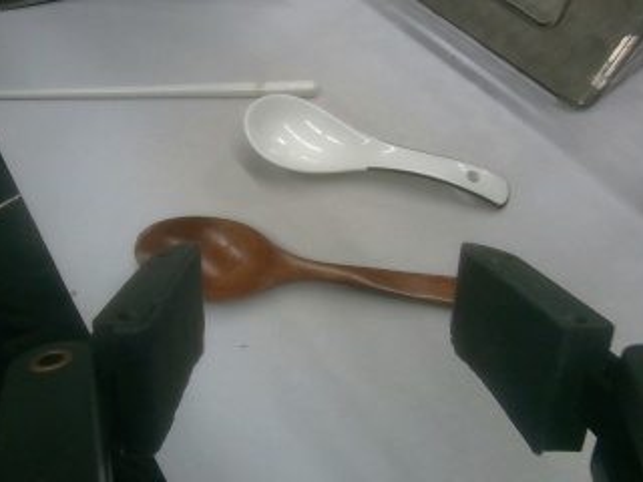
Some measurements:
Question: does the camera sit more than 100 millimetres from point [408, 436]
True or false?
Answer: true

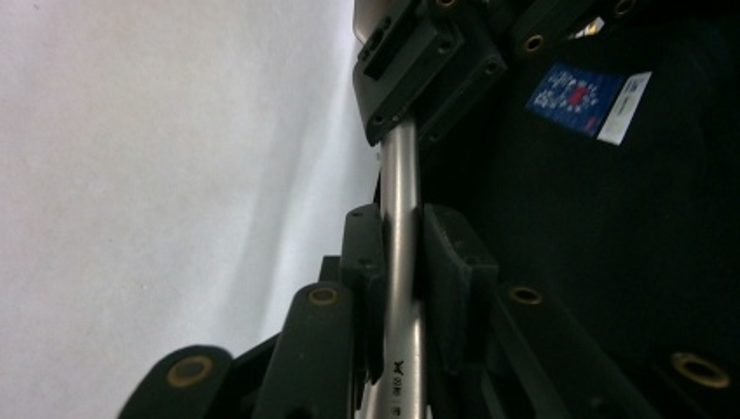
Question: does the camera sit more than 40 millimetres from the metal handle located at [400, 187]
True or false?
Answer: true

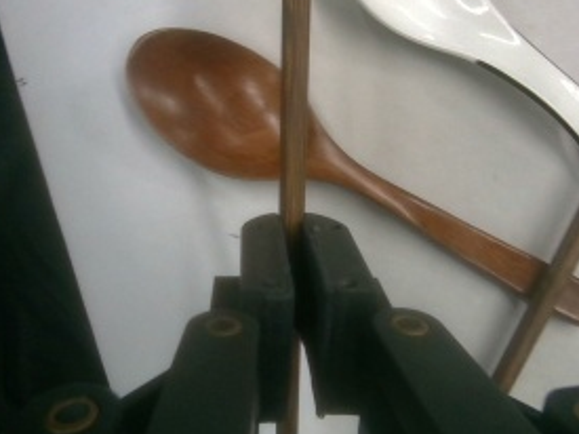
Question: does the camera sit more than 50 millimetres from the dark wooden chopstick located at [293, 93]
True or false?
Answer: true

